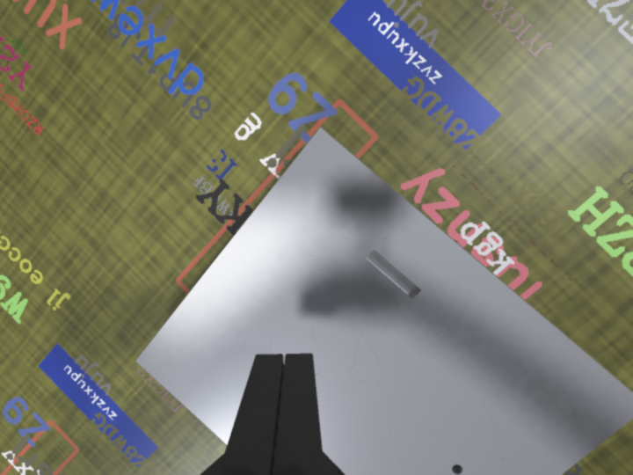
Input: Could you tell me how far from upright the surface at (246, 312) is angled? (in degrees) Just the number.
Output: 90
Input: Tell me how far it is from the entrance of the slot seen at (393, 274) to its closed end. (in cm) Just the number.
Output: 0.5
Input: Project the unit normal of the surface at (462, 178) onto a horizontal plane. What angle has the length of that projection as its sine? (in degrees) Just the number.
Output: 0
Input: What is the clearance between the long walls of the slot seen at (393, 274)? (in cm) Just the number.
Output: 0.5
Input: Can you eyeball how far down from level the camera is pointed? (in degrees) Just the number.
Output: 79
